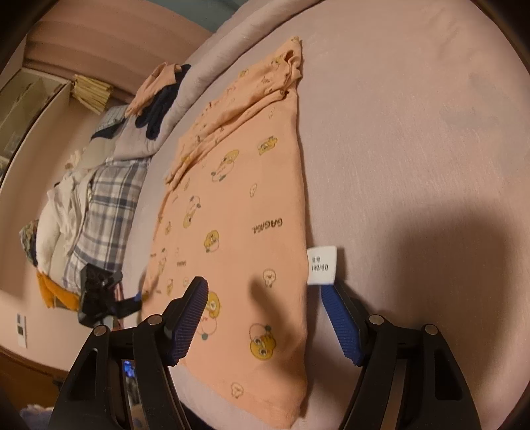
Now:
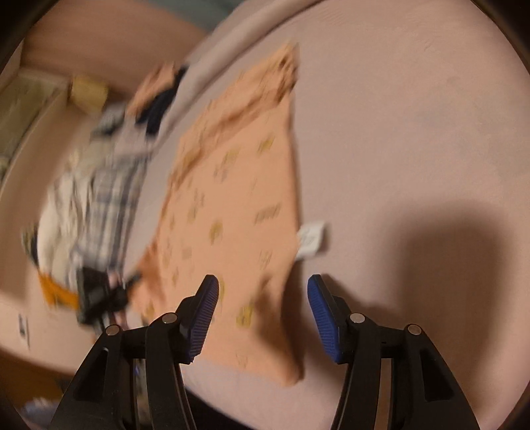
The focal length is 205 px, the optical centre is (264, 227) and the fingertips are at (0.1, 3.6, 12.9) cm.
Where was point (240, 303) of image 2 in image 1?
[240, 322]
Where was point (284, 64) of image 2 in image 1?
[289, 57]
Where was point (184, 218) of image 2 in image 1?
[180, 221]
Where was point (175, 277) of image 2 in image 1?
[169, 285]
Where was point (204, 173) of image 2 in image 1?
[202, 173]
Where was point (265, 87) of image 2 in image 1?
[269, 83]
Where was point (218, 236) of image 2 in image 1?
[215, 243]
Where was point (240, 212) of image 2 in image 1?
[239, 219]
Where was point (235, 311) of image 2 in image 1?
[234, 328]
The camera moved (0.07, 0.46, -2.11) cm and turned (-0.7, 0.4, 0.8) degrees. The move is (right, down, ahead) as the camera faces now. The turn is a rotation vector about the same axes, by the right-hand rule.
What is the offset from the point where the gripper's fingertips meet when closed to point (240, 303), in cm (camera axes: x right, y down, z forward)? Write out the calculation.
In image 1: (240, 322)
Lens distortion: too large to triangulate
Depth by eye ≈ 16.4 cm
Right of the camera ≈ -2.0 cm
Down from the camera ≈ 6.5 cm
From the fingertips = (right, down, depth) − fingertips = (-2.0, 6.5, 16.4) − (0.1, 3.6, 12.9) = (-2.1, 2.9, 3.5) cm
Between the fingers? no
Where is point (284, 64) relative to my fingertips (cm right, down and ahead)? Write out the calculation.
In image 1: (289, 57)
Lens distortion: too large to triangulate
Depth by eye ≈ 20.5 cm
Right of the camera ≈ 2.6 cm
Down from the camera ≈ -21.5 cm
From the fingertips = (right, down, depth) − fingertips = (2.6, -21.5, 20.5) − (0.1, 3.6, 12.9) = (2.5, -25.1, 7.6) cm
Between the fingers? no
